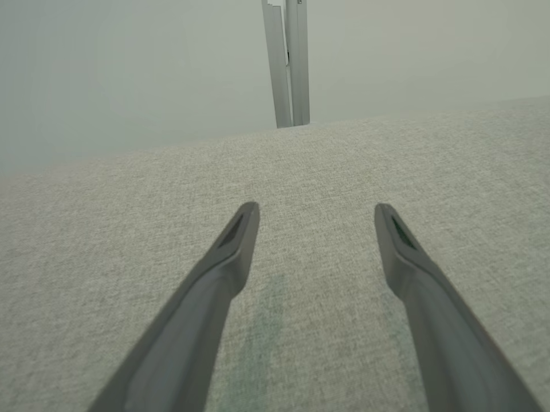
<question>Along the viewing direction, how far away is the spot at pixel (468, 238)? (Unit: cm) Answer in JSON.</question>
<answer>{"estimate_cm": 12.7}</answer>
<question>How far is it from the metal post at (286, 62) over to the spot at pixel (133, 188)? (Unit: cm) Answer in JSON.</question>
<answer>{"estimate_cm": 44.6}</answer>
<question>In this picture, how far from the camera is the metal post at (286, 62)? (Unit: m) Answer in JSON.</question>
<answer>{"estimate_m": 0.538}</answer>
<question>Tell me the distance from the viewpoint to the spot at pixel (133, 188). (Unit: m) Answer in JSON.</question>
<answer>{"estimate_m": 0.207}</answer>
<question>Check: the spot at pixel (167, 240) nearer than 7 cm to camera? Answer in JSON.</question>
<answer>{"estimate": false}</answer>
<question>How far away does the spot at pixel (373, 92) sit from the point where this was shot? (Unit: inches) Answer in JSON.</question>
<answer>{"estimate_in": 23.5}</answer>
